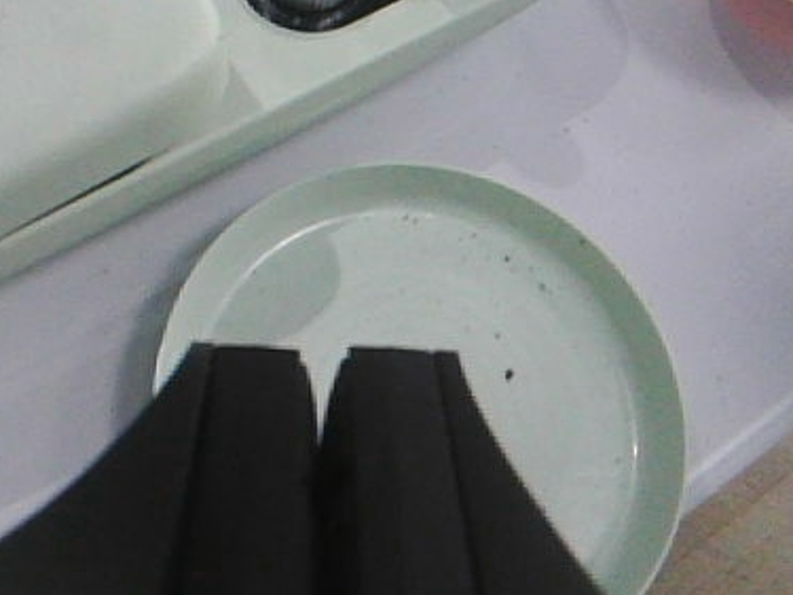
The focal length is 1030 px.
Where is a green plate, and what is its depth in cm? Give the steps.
Position in the image: (373, 255)
Opposite edges: (224, 232), (684, 457)
Apparent span = sqrt((684 - 224)**2 + (457 - 232)**2) = 512 px
Real span ~ 18.0 cm
Distance from the camera = focal length * real span / apparent span = 1030 * 18.0 / 512 = 36.2 cm
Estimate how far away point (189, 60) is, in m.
0.31
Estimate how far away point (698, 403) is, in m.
0.39
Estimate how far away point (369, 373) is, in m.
0.11
